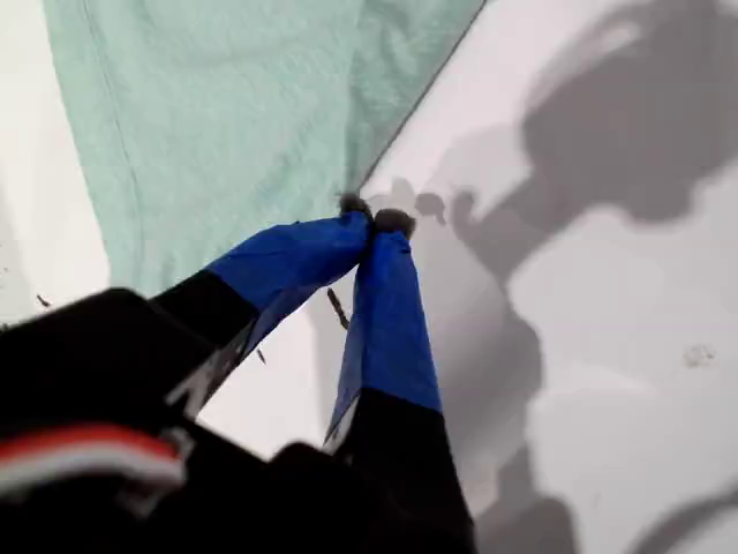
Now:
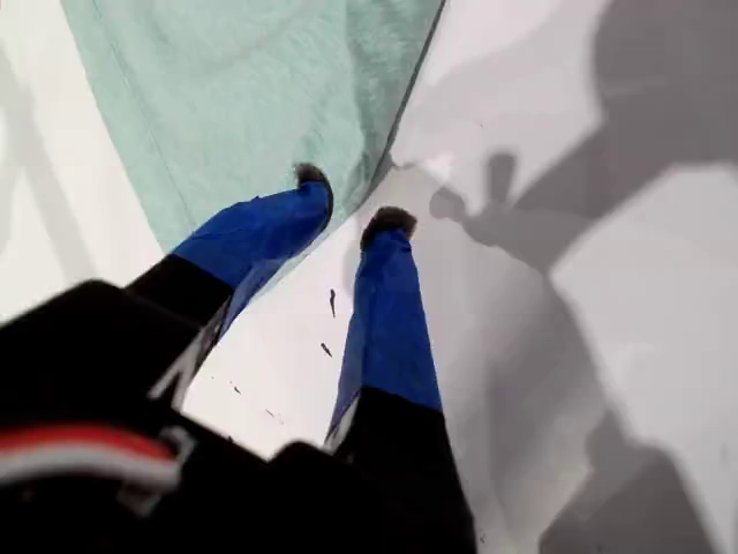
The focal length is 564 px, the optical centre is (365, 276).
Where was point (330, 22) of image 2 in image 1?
[330, 56]
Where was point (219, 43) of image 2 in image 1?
[209, 39]
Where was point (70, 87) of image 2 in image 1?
[22, 31]
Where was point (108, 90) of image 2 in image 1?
[70, 48]
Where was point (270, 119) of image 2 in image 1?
[249, 127]
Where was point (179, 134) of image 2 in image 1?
[144, 114]
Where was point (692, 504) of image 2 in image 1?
[568, 537]
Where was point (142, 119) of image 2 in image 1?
[104, 88]
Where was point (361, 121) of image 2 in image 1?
[343, 155]
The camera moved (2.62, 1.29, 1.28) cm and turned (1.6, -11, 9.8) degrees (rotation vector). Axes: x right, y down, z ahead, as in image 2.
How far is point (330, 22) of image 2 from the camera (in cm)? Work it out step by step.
Same point in image 1: (330, 56)
Lens distortion: small
Without the rotation = (330, 56) rotated by (-1.6, 11, -9.8) degrees = (403, 74)
Parallax in x = 403 − 330 = 73 px
Pixels from centre = 403 − 365 = 38 px
Depth = (focal length × move right − pixels from centre × move ahead) ÷ parallax = (564 × 2.62 − 38 × 1.28) ÷ 73 = (1477.68 − 48.64) ÷ 73 = 1429.04 ÷ 73 = 19.6 cm
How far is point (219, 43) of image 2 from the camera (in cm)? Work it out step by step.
Same point in image 1: (209, 39)
Lens distortion: small
Without the rotation = (209, 39) rotated by (-1.6, 11, -9.8) degrees = (287, 86)
Parallax in x = 287 − 219 = 68 px
Pixels from centre = 287 − 365 = -78 px
Depth = (focal length × move right − pixels from centre × move ahead) ÷ parallax = (564 × 2.62 − (-78) × 1.28) ÷ 68 = (1477.68 − (-99.84)) ÷ 68 = 1577.52 ÷ 68 = 23.2 cm
